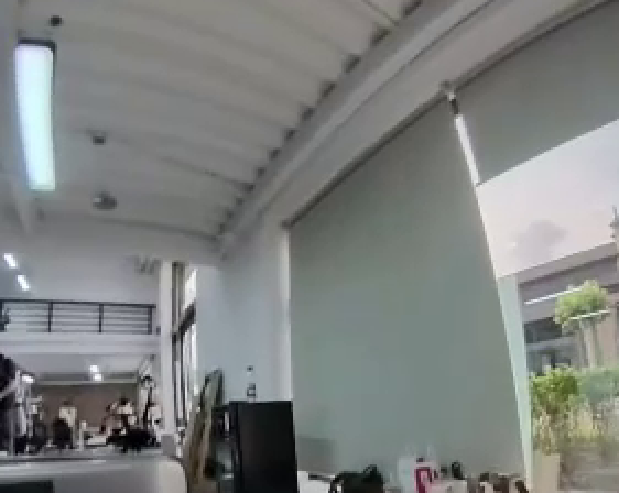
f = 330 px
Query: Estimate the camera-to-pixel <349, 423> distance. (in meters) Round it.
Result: 1.9 m
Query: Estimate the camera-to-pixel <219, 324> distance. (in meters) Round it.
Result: 3.8 m
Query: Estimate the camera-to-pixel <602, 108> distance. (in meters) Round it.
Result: 1.1 m
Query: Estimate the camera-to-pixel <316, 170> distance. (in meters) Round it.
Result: 2.6 m
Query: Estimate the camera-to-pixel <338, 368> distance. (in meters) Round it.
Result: 2.1 m
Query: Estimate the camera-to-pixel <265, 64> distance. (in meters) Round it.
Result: 2.1 m
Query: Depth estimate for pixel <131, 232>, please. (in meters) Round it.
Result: 3.5 m
